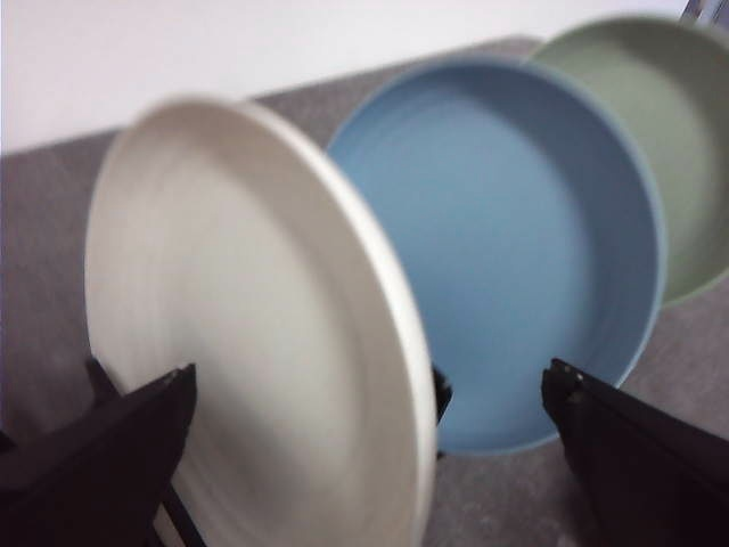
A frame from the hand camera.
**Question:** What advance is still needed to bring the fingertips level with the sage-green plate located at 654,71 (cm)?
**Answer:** 26 cm

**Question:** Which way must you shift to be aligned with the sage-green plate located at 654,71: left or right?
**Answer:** Right

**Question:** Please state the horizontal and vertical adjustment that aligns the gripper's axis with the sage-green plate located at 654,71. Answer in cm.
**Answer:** Right by 18 cm / up by 8 cm

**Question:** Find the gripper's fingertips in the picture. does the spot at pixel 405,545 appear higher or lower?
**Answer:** Lower

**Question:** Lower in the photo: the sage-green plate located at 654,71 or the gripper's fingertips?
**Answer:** The gripper's fingertips

